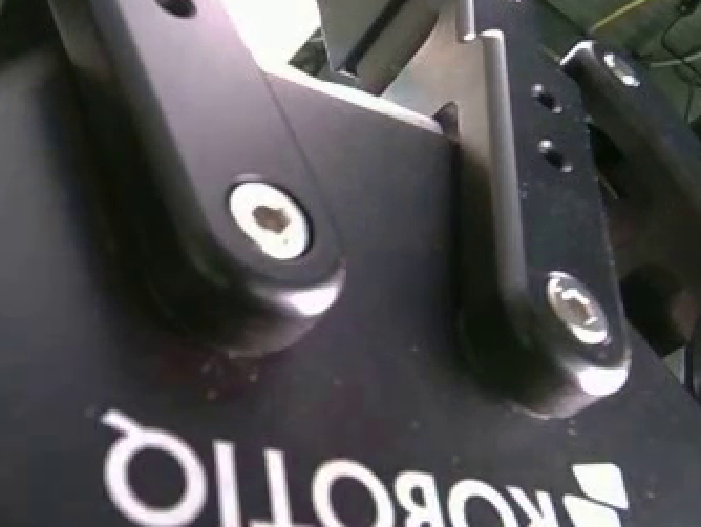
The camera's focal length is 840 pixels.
From the camera's viewpoint, the closer of the point at (660, 204) and the point at (124, 190) is the point at (124, 190).
The camera's distance to the point at (236, 364) comes out to 0.07 meters.
The camera is separated from the point at (615, 523) by 0.09 meters.
Of the point at (492, 36) and the point at (376, 175), the lower depth value goes to the point at (376, 175).
From the lens, the point at (282, 265) is about 0.07 meters away.
As the crow flies, the point at (660, 204) to the point at (492, 36) is 0.04 meters.
